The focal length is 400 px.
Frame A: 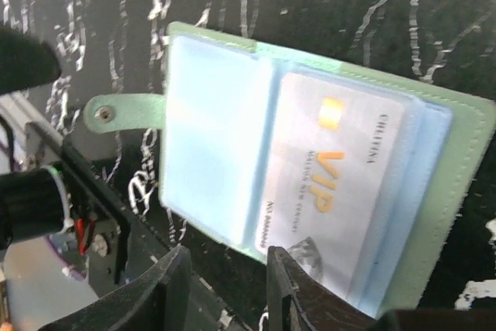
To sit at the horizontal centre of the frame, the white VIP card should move left.
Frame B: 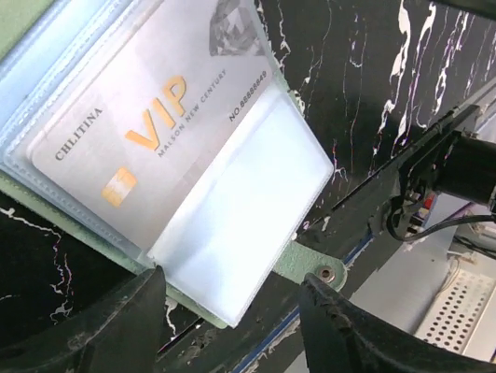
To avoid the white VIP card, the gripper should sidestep right.
